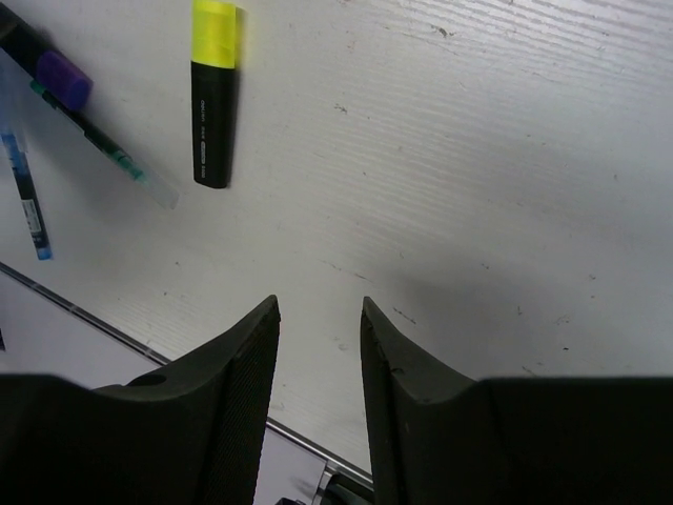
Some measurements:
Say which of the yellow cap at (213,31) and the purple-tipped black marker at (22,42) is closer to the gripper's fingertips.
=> yellow cap
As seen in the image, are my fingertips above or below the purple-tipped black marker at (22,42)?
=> below
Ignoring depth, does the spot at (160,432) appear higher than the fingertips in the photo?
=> no
